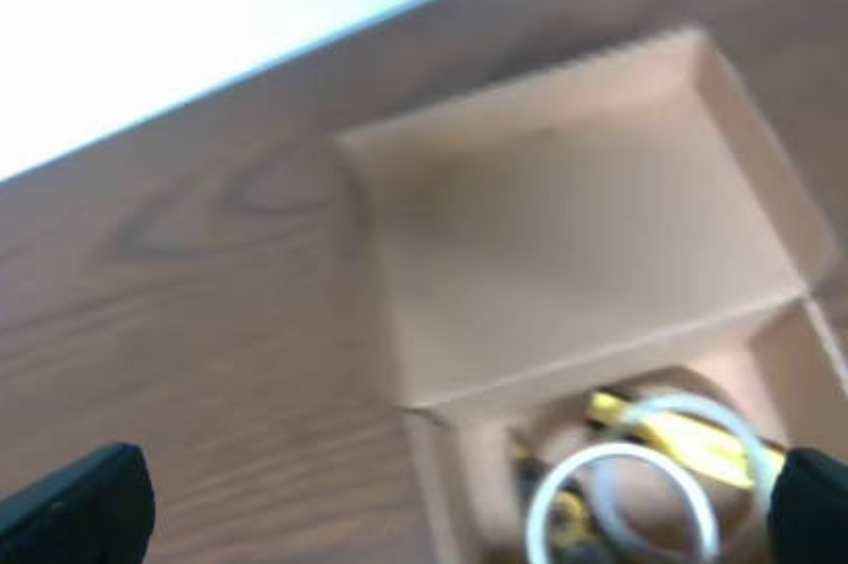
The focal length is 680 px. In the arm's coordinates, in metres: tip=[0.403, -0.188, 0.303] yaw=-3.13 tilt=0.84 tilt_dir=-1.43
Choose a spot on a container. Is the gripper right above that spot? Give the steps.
Container: at (575, 214)
Going straight down, the gripper lands at: (528, 505)
Error right in the picture ≈ 0.031 m
Error up in the picture ≈ 0.137 m
Picture right, in the arm's axes = (cos(yaw), sin(yaw)) = (cos(-3.13), sin(-3.13)) = (-1.000, -0.012)
Picture up, in the arm's axes = (-sin(yaw), cos(yaw)) = (0.012, -1.000)
Move = error right * picture right + error up * picture up = 0.031 * (-1.000, -0.012) + 0.137 * (0.012, -1.000) = (-0.029, -0.137) m
Target = tip + move = (0.403, -0.188) + (-0.029, -0.137) = (0.374, -0.325) m
Distance to move = sqrt((-0.029)^2 + (-0.137)^2) = 0.140 m
Lined up (within 0.02 m)? 0.140 >= 0.02, so no
